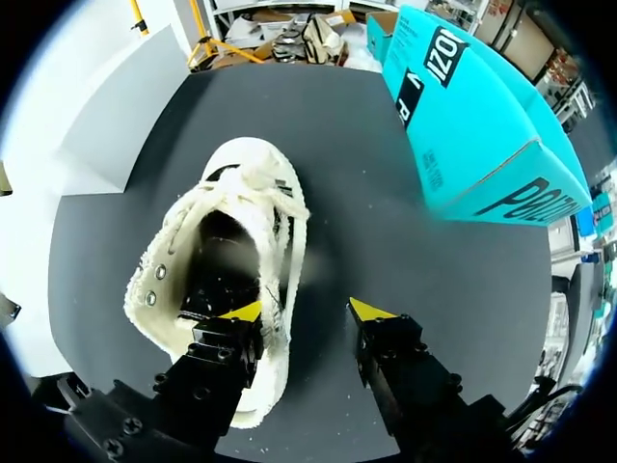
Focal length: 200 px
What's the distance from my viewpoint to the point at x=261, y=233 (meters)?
Approximately 0.102 m.
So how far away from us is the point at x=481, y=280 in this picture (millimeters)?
I'd say 181 mm.
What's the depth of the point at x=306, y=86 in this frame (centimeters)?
That's 25.2 cm.
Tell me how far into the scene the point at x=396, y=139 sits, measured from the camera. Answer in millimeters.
Maybe 227 mm.
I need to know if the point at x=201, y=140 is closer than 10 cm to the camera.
No.
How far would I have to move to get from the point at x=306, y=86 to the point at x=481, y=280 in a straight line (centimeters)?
I get 36.2 cm.
